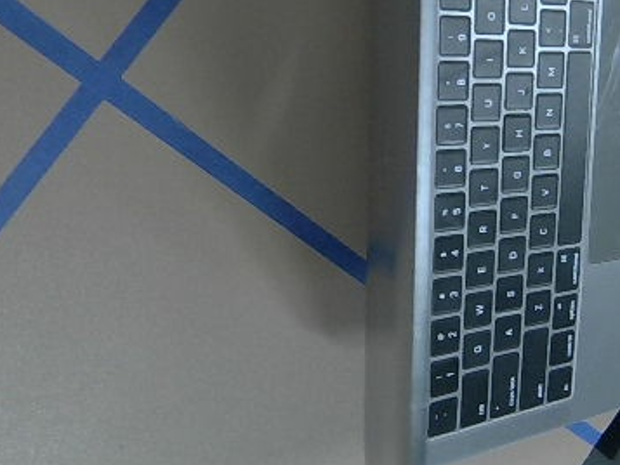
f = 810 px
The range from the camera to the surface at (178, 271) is 340 millimeters.
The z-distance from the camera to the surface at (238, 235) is 347 millimeters.
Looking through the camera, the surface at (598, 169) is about 368 millimeters away.
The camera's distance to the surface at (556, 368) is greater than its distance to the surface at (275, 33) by 64 millimeters.
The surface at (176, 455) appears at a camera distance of 373 millimeters.
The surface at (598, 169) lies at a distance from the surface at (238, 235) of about 168 millimeters.
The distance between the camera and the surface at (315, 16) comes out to 328 millimeters.
